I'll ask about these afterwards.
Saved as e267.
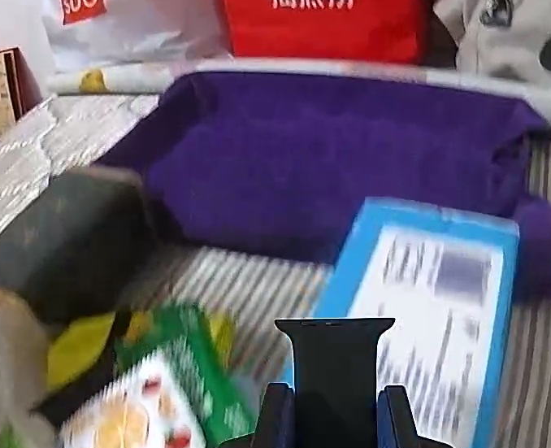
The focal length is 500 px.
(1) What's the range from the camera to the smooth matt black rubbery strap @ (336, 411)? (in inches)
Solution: 4.4
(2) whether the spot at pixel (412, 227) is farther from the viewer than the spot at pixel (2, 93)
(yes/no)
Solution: No.
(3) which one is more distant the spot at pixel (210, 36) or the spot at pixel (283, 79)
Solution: spot at pixel (210, 36)
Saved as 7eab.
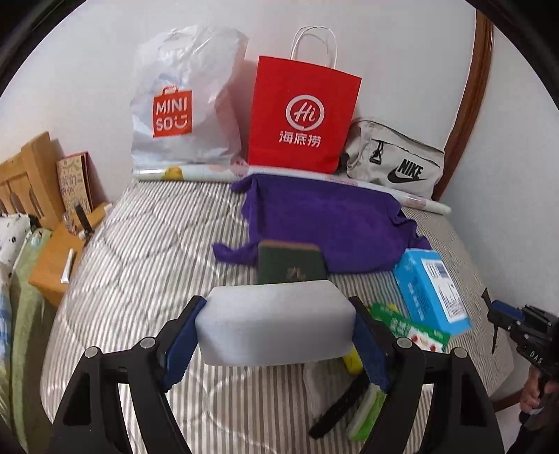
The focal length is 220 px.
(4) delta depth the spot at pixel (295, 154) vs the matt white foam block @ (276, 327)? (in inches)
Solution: 15.7
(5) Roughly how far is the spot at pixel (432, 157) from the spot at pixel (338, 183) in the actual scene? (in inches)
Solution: 14.1
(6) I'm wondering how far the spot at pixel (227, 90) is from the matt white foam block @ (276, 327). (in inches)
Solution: 16.9
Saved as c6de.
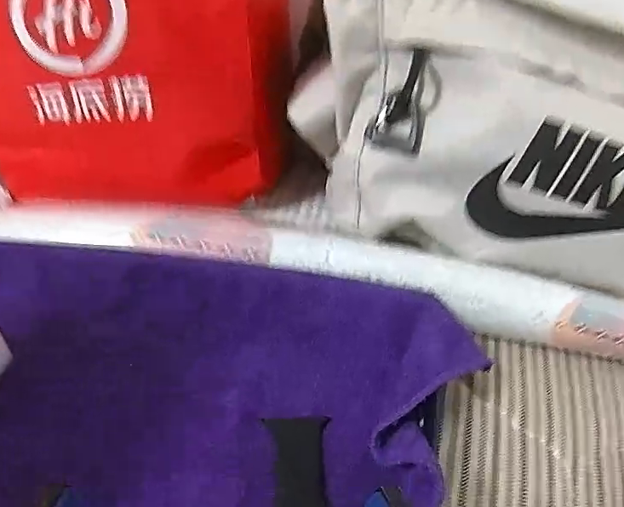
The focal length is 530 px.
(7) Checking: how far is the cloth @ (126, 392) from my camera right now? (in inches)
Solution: 9.7
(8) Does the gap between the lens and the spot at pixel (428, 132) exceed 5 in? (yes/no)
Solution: Yes.
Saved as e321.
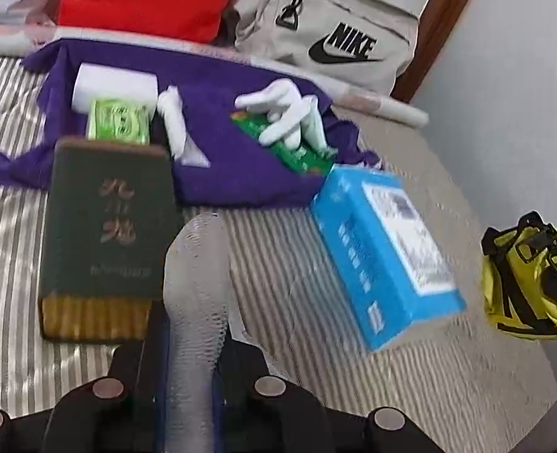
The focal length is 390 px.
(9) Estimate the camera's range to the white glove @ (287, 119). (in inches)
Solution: 15.4
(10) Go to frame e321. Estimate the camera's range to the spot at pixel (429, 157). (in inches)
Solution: 25.3
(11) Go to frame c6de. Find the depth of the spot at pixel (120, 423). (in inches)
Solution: 9.2
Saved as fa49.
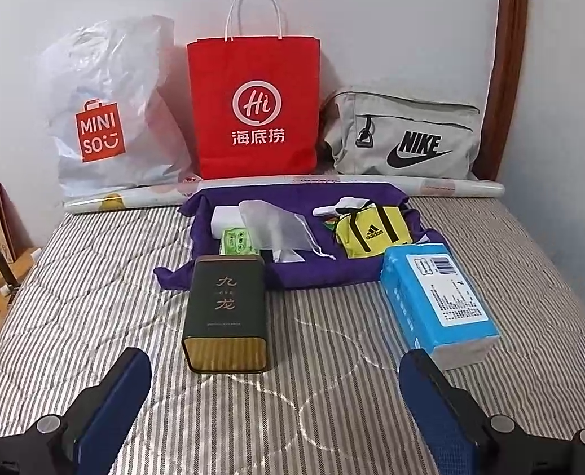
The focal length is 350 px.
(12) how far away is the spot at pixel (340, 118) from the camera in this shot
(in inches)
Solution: 25.2
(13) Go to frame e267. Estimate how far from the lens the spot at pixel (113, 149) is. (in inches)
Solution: 16.5
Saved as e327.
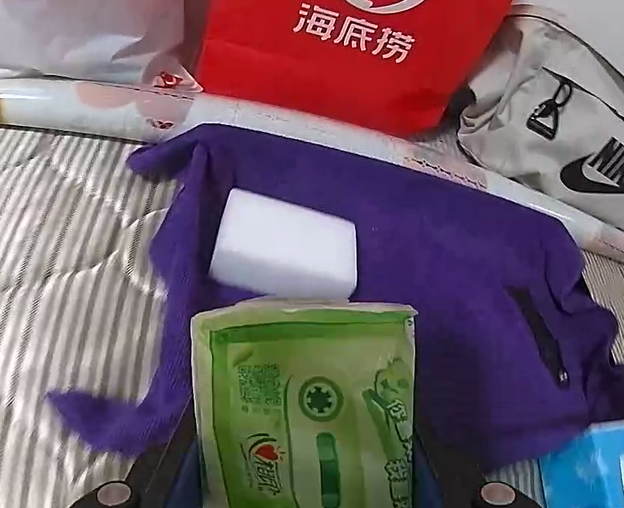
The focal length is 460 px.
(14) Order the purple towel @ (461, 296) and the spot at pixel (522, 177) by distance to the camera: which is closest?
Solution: purple towel @ (461, 296)
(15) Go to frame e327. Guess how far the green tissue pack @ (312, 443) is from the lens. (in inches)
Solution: 3.6
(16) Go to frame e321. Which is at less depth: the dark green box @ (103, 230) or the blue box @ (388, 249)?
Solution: dark green box
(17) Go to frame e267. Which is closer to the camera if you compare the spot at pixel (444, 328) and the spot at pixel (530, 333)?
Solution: spot at pixel (444, 328)
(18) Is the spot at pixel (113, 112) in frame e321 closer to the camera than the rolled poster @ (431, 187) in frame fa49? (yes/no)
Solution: Yes.
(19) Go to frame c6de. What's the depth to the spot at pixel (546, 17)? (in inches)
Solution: 10.1
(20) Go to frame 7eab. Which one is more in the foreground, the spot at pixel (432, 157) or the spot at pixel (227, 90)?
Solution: spot at pixel (227, 90)
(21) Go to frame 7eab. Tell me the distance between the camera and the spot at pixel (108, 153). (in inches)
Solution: 19.4
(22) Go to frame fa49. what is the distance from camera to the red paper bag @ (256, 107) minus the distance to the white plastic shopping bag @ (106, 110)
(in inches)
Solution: 4.0
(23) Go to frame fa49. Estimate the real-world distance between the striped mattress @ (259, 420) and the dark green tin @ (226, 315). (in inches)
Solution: 4.1
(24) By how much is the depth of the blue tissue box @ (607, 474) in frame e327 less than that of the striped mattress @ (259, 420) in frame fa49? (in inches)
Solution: 3.5
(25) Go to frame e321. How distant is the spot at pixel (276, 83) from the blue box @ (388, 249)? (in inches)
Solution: 8.4
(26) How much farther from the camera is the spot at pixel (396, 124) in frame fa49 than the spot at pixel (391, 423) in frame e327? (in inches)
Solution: 20.7
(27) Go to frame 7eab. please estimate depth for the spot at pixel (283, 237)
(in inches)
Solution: 13.5
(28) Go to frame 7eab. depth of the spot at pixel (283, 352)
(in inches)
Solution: 3.7
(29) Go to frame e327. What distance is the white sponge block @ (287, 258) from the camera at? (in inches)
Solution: 9.7
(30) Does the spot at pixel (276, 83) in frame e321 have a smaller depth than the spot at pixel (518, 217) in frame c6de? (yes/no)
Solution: No.
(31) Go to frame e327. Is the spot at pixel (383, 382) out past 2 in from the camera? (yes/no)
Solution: Yes.
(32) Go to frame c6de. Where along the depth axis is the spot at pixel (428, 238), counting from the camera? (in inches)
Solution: 11.8
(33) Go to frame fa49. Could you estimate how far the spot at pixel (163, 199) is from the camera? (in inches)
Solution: 22.4
